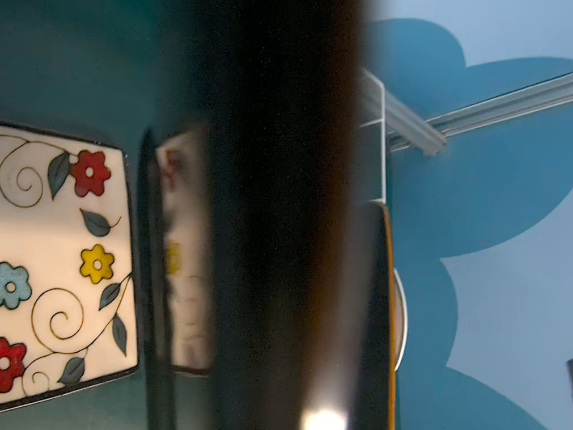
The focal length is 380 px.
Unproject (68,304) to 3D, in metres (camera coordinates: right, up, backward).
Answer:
(-0.185, -0.071, -0.285)

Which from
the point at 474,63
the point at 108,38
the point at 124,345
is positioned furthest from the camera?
the point at 474,63

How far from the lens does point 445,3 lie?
56.5 centimetres

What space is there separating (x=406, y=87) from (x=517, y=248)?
1.165 feet

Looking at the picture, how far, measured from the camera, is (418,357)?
2.955 ft

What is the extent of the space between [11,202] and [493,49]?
0.697m

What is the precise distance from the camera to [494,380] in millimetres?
833

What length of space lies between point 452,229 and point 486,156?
144 millimetres

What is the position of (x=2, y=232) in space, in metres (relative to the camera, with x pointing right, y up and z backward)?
(-0.217, -0.011, -0.249)

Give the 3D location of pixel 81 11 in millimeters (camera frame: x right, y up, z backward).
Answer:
(-191, 178, -338)

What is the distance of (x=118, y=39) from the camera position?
1.207 feet

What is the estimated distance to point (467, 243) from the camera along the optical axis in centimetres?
88.6

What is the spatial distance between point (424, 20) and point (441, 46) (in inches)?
3.25

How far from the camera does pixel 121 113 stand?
0.363 metres

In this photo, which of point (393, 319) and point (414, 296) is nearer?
point (393, 319)

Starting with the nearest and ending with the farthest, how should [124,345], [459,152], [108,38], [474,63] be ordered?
[124,345] < [108,38] < [474,63] < [459,152]

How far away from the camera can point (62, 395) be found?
0.273 m

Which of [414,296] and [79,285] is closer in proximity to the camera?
[79,285]

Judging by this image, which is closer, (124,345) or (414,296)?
(124,345)

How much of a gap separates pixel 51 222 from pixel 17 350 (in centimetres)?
10.1

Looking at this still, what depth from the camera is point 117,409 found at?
0.326 m

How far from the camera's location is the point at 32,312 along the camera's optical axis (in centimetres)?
26.0

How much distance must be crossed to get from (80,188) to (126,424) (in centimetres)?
21.8
